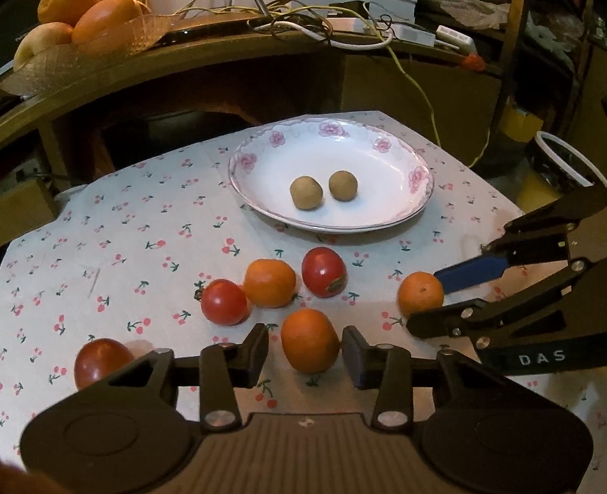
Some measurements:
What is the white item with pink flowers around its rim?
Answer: A plate
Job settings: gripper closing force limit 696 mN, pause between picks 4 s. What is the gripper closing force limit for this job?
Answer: The gripper closing force limit is 696 mN.
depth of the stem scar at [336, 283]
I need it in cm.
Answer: Close to 18.7 cm.
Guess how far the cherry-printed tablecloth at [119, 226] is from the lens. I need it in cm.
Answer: I'd say 24.2 cm.
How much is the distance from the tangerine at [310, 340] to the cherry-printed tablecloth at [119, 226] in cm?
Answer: 22.0 cm or so.
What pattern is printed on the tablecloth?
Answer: It has small red cherry-like prints scattered over a pale background.
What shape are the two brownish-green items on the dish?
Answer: Round, like small balls
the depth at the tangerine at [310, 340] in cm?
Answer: It's roughly 13.7 cm from the lens.
